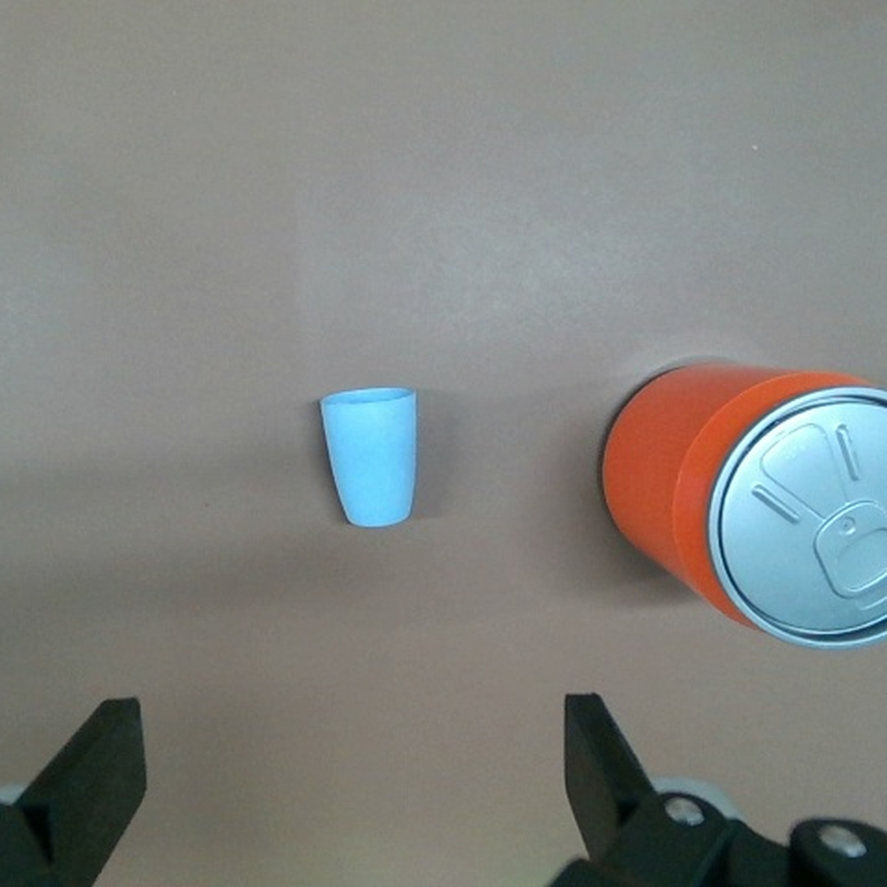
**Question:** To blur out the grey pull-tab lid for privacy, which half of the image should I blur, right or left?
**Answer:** right

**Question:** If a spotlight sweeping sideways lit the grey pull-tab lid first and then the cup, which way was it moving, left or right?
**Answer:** left

